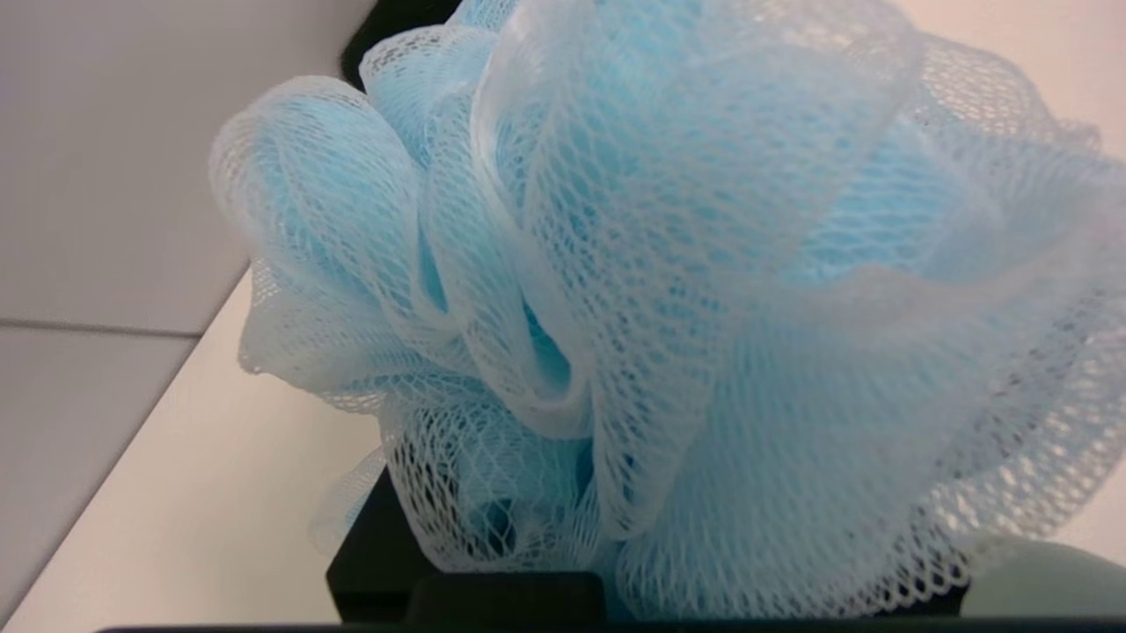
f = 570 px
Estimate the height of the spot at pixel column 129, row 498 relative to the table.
0.000 m
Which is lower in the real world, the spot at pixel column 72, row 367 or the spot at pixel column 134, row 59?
the spot at pixel column 72, row 367
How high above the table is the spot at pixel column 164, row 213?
0.057 m
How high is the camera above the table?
0.269 m
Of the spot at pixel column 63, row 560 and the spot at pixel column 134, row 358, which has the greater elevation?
the spot at pixel column 134, row 358
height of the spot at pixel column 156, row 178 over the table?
0.070 m
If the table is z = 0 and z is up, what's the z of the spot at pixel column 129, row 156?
0.084 m
